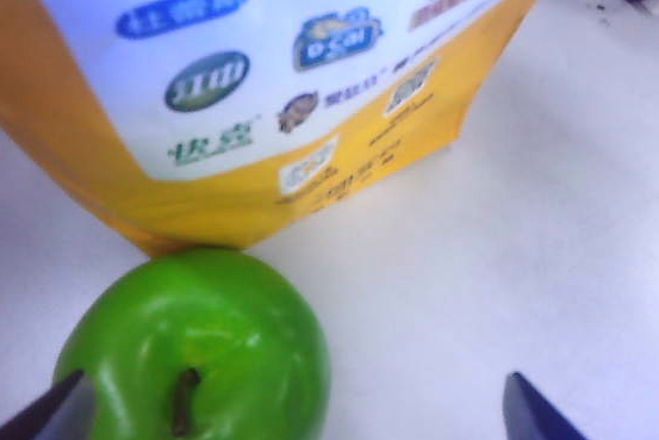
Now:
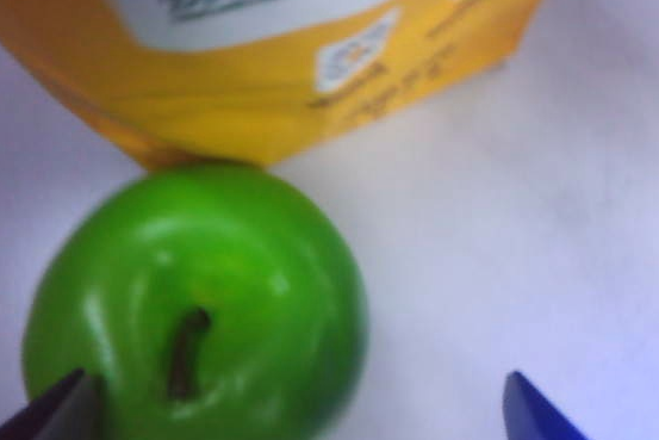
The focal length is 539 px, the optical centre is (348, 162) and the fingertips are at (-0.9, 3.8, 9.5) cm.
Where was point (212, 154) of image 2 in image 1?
[201, 240]
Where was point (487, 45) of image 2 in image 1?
[434, 133]
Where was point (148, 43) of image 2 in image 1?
[158, 177]
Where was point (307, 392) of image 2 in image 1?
[281, 427]
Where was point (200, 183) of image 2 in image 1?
[193, 266]
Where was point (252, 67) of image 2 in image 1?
[231, 184]
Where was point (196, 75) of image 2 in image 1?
[192, 192]
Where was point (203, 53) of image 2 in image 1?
[196, 179]
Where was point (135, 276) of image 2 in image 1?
[139, 343]
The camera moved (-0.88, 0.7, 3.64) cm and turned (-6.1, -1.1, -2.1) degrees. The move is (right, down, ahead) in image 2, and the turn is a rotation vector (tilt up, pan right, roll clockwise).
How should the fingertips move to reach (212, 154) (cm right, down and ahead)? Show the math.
Match in image 1: (201, 240)
Lens distortion: small
Without the rotation = (201, 240) rotated by (6.1, 1.1, 2.1) degrees = (212, 177)
Shift in y = 177 - 154 = 23 px
Pixels from centre = 177 - 162 = 15 px
Depth = (focal length × move down - pixels from centre × move ahead) / shift = (539 × 0.7 - 15 × 3.64) / 23 = (377.3 - 54.6) / 23 = 322.7 / 23 = 14.0 cm
Right of the camera = (x - centre x) × depth / focal length = (212 - 348) × 14.0 / 539 = -3.5 cm
Down from the camera = (y - centre y) × depth / focal length = (154 - 162) × 14.0 / 539 = -0.2 cm
Offset = (right, down, depth) - fingertips = (-3.5, -0.2, 14.0) - (-0.9, 3.8, 9.5) = (-2.6, -4.0, 4.5) cm
Between the fingers? no
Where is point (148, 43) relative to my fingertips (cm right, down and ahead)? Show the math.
Match in image 1: (158, 177)
Lens distortion: small
Without the rotation = (158, 177) rotated by (6.1, 1.1, 2.1) degrees = (170, 113)
Shift in y = 113 - 43 = 70 px
Pixels from centre = 113 - 162 = -49 px
Depth = (focal length × move down - pixels from centre × move ahead) / shift = (539 × 0.7 - (-49) × 3.64) / 70 = (377.3 - (-178.36)) / 70 = 555.66 / 70 = 7.9 cm
Right of the camera = (x - centre x) × depth / focal length = (148 - 348) × 7.9 / 539 = -2.9 cm
Down from the camera = (y - centre y) × depth / focal length = (43 - 162) × 7.9 / 539 = -1.7 cm
Offset = (right, down, depth) - fingertips = (-2.9, -1.7, 7.9) - (-0.9, 3.8, 9.5) = (-2.0, -5.5, -1.6) cm
Between the fingers? no
